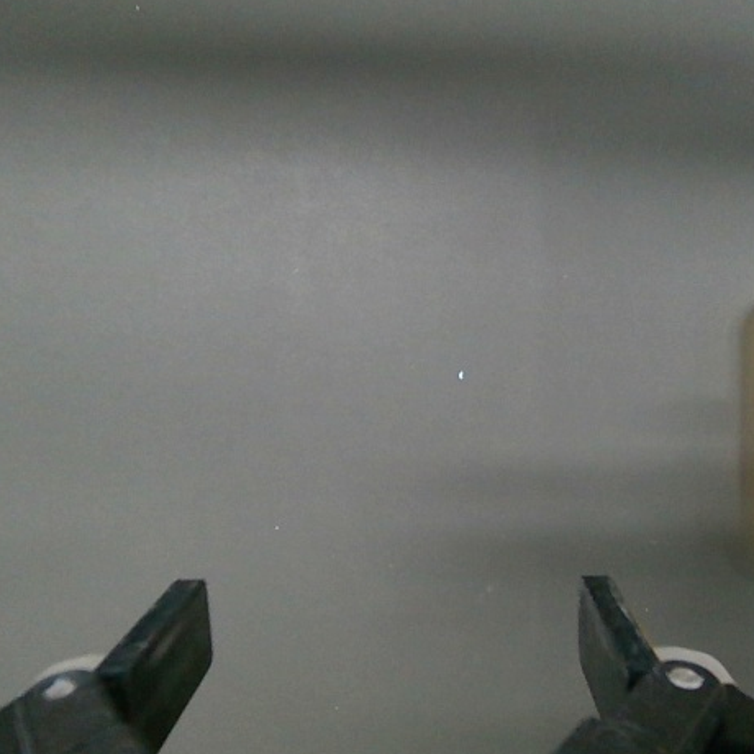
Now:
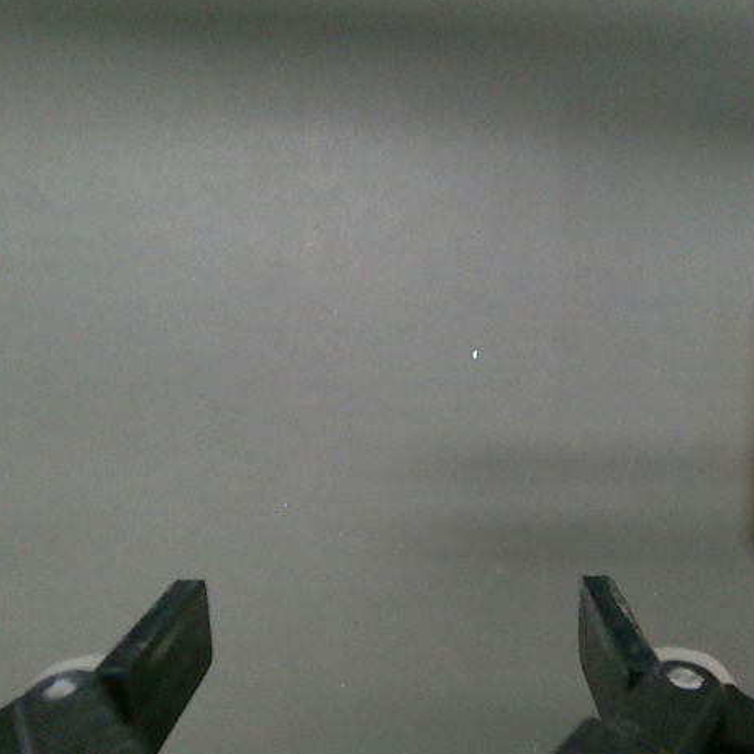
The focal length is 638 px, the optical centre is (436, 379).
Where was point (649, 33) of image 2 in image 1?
[624, 60]
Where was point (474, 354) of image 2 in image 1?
[460, 375]
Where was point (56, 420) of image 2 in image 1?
[51, 447]
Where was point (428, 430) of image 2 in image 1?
[417, 450]
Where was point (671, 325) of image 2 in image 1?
[653, 342]
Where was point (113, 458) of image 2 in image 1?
[108, 483]
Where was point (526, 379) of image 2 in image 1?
[513, 398]
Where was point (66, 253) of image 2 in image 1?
[60, 283]
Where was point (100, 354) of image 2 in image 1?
[94, 382]
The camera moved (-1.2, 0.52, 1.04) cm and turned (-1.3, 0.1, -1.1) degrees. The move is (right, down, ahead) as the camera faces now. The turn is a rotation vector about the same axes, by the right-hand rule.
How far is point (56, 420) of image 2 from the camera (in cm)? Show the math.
Match in image 1: (51, 447)
Lens distortion: small
Corrected for the turn = (51, 447) rotated by (1.3, -0.1, 1.1) degrees = (49, 425)
Disparity in x = 49 - 56 = -7 px, too small to triangulate
Depth by eye: about 56.6 cm
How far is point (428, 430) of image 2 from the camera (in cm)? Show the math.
Match in image 1: (417, 450)
Lens distortion: small
Corrected for the turn = (417, 450) rotated by (1.3, -0.1, 1.1) degrees = (415, 435)
Disparity in x = 415 - 428 = -13 px
Pixels from centre = 415 - 436 = -21 px
Depth = (focal length * move right - pixels from centre * move ahead) / disparity = (638 * (-1.2) - (-21) * 1.04) / (-13) = (-765.6 - (-21.84)) / (-13) = -743.76 / (-13) = 57.2 cm
